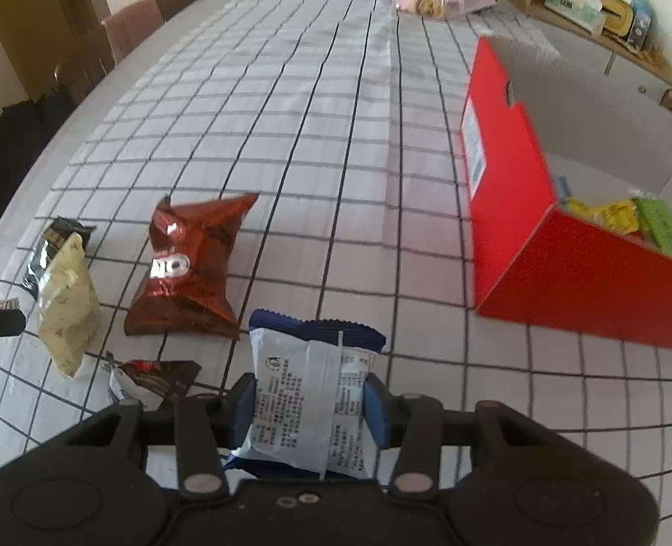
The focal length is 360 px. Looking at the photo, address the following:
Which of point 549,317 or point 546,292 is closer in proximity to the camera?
point 546,292

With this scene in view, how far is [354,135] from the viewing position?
313mm

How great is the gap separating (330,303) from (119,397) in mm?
138

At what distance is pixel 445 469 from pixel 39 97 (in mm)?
950

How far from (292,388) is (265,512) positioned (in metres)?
0.088

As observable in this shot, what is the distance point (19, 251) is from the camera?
0.816 feet

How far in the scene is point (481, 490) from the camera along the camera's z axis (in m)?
0.050

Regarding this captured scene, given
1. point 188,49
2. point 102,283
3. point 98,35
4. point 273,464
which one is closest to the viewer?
point 273,464

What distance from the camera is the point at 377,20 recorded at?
47.9 centimetres

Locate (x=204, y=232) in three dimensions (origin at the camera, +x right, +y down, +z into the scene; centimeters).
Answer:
(-7.3, -2.3, 19.0)

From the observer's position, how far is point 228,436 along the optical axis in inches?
3.38

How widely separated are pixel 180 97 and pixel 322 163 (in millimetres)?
221

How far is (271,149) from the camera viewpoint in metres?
0.302

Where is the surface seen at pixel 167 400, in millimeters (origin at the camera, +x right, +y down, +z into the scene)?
(-93, 70, 174)

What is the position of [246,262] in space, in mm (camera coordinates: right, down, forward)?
(-61, -7, 240)

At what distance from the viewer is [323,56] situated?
40.5 cm

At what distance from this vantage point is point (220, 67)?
39.8 centimetres

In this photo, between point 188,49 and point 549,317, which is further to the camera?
point 188,49

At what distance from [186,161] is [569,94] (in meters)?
0.366

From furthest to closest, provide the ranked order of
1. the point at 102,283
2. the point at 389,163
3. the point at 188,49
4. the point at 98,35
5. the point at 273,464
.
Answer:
the point at 98,35, the point at 188,49, the point at 389,163, the point at 102,283, the point at 273,464

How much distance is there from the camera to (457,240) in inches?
9.90

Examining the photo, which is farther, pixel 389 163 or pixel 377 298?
pixel 389 163

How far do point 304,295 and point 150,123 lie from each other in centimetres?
28.4
